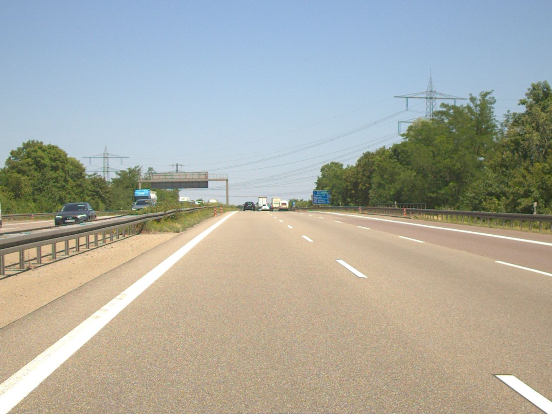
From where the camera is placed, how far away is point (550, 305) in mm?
16906

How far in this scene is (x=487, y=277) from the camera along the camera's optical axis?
22.1m

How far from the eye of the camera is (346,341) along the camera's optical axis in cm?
1237

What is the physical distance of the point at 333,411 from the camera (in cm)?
831

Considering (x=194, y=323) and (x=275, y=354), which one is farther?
(x=194, y=323)

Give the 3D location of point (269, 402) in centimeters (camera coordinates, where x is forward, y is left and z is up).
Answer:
(867, 5, -142)

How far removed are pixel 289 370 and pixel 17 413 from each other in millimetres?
2908

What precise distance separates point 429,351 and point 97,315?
4948mm

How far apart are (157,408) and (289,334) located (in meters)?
4.58

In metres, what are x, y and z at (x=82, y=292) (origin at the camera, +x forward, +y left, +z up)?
(18.18, 2.98, -1.31)

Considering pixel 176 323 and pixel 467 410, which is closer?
pixel 467 410

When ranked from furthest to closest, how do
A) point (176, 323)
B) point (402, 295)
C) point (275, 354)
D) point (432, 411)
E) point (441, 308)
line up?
point (402, 295) → point (441, 308) → point (176, 323) → point (275, 354) → point (432, 411)

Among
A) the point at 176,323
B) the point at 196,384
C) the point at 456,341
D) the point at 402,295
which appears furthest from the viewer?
the point at 402,295

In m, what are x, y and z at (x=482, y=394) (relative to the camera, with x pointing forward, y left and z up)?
(9.13, -1.59, -1.44)

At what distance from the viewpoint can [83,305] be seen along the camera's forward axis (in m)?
16.2

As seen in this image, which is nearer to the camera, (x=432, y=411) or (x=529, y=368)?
(x=432, y=411)

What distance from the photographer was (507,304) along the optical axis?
16867 mm

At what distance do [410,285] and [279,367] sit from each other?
9.95m

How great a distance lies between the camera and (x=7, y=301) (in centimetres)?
1702

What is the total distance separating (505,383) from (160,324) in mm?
5357

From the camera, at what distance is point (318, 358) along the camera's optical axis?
11.1 m

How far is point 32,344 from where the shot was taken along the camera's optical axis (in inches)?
466

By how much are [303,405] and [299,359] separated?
235 centimetres
